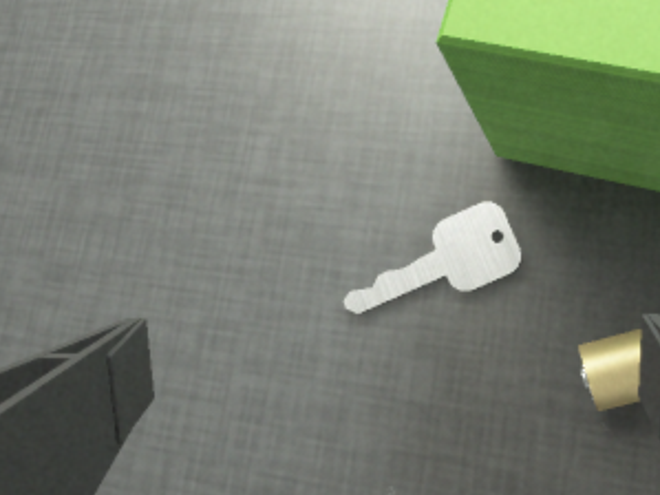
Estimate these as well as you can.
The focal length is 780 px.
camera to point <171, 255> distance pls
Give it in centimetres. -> I'd say 27.5 cm.
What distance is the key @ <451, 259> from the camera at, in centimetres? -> I'd estimate 23.7 cm.
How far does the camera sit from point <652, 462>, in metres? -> That's 0.212 m.
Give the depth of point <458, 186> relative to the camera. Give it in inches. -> Roughly 9.6 in.
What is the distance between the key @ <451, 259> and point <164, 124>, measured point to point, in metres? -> Close to 0.117 m.
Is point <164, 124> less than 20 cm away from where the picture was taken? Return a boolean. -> false
